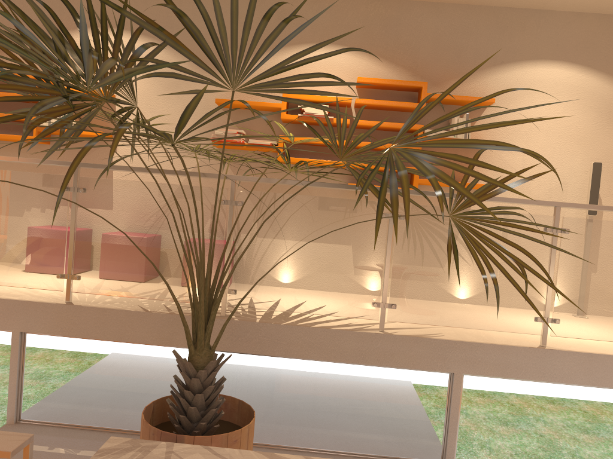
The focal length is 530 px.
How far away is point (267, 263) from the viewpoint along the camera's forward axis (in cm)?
331

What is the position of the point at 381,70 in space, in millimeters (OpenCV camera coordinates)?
(656, -1394, 4638)

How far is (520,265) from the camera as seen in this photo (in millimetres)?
2529

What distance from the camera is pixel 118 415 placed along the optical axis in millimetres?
3394

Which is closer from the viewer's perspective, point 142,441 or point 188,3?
point 142,441

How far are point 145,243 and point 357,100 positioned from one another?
2159 millimetres

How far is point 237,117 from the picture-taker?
185 inches

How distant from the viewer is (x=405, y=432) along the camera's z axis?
10.9 ft

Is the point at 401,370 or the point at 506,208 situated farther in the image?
the point at 401,370

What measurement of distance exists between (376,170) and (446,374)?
6.31 feet

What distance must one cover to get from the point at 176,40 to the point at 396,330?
218 centimetres

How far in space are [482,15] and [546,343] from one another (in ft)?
9.32

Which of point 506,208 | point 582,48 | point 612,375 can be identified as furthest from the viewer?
point 582,48

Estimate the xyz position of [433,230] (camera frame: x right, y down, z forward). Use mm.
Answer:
(778, 6, 3261)

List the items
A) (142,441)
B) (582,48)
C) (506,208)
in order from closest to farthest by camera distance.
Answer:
(142,441) → (506,208) → (582,48)

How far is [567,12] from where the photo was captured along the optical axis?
4.56 metres

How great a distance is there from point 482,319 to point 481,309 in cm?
6

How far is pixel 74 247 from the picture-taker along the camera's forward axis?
3354 mm

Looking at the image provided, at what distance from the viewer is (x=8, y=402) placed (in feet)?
11.1

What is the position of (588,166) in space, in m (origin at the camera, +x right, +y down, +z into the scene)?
(2.44, -0.55, 4.60)

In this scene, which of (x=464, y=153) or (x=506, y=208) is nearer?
(x=506, y=208)

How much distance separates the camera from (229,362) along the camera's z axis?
132 inches

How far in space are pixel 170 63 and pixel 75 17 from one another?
30.9 inches
